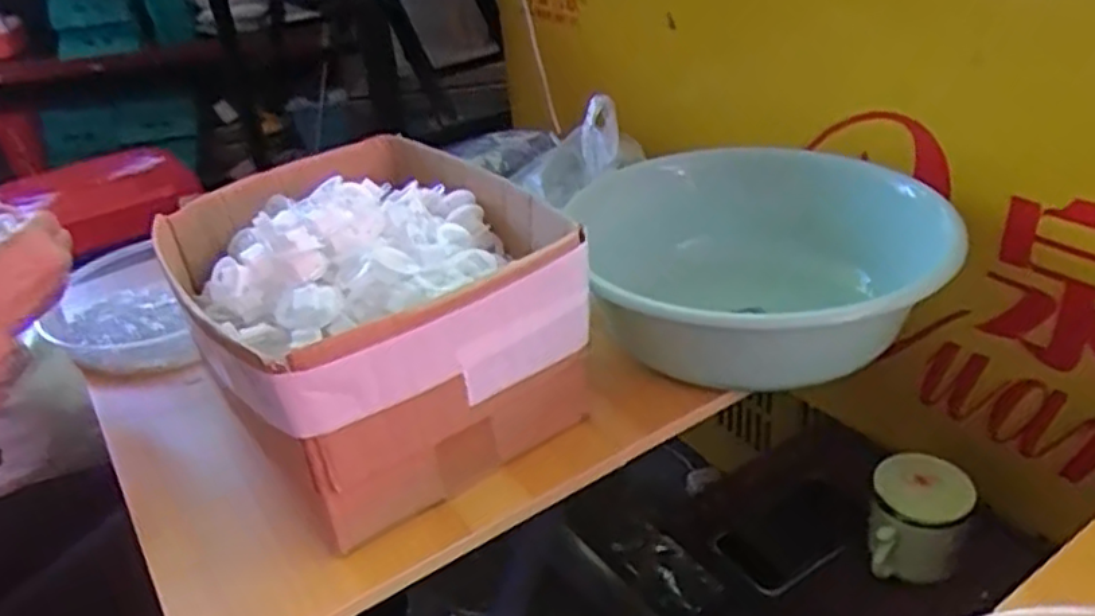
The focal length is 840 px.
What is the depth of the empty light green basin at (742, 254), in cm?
68.1
